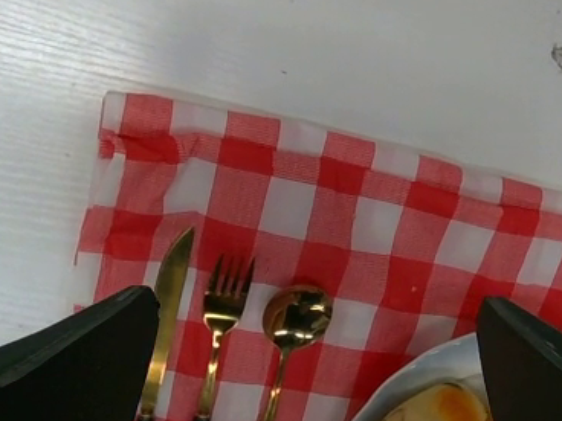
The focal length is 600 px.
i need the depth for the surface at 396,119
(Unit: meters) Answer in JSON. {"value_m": 0.344}
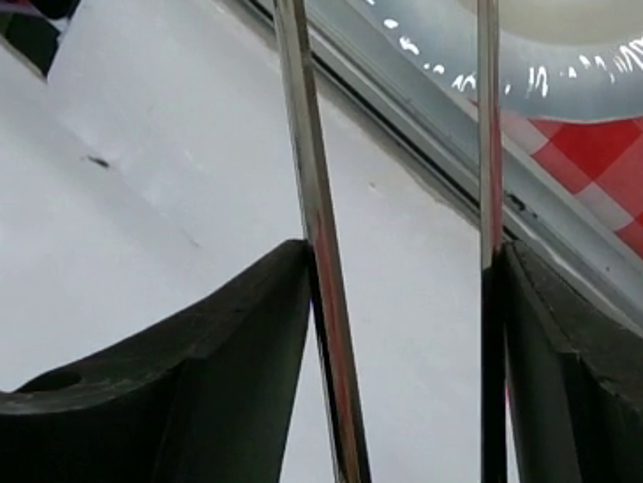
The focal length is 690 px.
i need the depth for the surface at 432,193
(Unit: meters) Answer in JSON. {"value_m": 0.369}
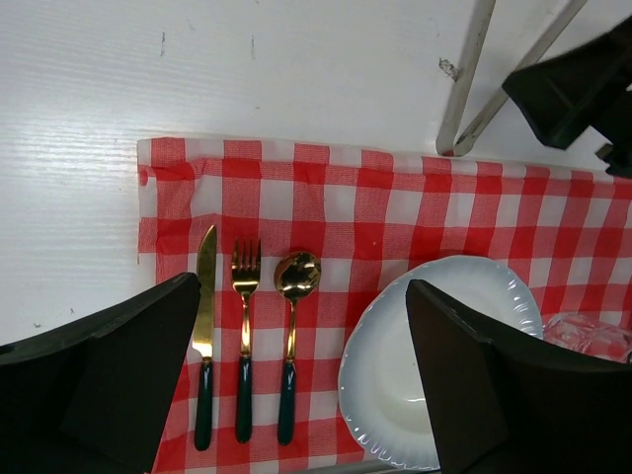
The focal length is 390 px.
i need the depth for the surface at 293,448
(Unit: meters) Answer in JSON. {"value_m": 0.358}
